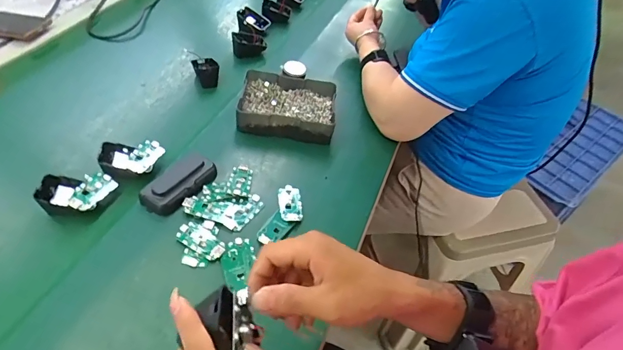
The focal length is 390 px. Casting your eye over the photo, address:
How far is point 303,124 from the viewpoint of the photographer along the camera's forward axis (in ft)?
2.064

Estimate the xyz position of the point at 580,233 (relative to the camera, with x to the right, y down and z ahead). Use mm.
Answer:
(1202, 262, 1752)

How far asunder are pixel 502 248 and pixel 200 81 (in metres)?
0.730

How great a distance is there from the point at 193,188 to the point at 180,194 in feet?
0.067

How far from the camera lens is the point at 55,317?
44.2 centimetres

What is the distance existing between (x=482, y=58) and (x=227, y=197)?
41.4cm

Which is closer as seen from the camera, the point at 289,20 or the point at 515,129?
the point at 515,129

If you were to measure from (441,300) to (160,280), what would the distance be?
31.6 centimetres

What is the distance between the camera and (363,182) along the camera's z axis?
611mm

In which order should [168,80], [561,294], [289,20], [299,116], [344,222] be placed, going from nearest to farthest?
[561,294]
[344,222]
[299,116]
[168,80]
[289,20]

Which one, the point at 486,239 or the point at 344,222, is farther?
the point at 486,239

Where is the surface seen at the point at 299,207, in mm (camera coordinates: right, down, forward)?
(-18, 46, 558)

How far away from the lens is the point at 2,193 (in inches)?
30.79

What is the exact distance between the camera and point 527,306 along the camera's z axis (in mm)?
396

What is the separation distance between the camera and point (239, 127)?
0.639 meters

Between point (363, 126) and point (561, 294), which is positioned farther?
point (363, 126)

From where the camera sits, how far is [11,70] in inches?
29.78

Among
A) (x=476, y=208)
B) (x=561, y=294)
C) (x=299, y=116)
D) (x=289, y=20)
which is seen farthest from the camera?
(x=289, y=20)

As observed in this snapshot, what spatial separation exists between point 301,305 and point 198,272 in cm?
22.3

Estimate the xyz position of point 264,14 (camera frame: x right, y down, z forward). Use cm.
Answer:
(-10.8, -36.7, 89.6)

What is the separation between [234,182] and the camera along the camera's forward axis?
56.1 centimetres

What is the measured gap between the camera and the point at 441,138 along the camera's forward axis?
0.727 meters

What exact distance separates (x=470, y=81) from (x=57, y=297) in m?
0.614
